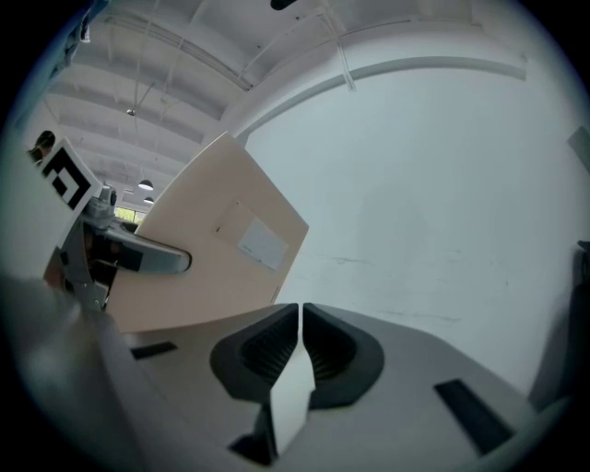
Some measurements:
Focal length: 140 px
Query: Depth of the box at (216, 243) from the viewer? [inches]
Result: 6.5
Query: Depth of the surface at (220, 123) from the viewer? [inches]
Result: 84.9
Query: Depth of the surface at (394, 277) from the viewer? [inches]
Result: 15.0
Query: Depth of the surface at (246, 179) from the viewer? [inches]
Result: 7.3
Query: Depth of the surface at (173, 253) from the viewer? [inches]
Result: 4.5
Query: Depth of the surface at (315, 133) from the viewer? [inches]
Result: 26.5
